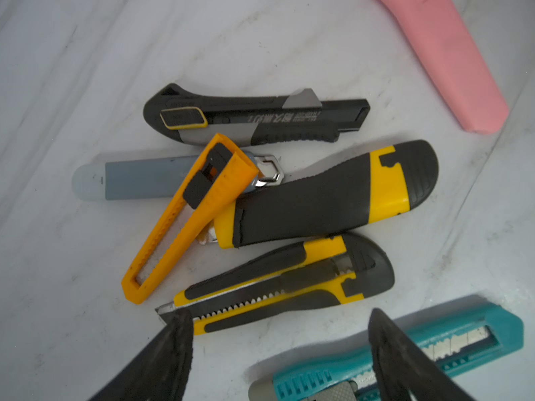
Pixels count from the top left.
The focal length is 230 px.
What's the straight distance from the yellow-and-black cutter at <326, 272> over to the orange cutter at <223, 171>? Approx. 8.4 cm
